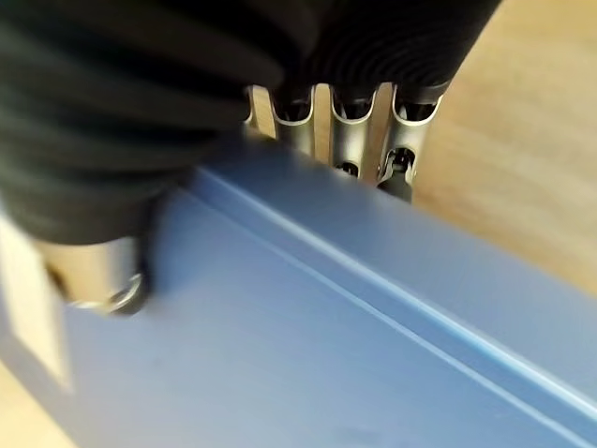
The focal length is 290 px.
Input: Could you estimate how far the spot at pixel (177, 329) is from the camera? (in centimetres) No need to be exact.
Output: 11
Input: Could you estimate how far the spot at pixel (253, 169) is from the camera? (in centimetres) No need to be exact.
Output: 8
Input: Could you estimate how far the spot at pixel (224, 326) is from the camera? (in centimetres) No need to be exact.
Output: 9
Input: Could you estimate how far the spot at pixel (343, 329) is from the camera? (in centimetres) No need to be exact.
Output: 7
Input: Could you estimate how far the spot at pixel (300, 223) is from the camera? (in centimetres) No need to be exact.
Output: 7
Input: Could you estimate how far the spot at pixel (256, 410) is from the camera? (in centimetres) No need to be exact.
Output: 10
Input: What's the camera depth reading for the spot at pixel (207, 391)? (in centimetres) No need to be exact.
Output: 11
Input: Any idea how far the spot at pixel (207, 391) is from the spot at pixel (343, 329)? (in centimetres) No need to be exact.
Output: 8
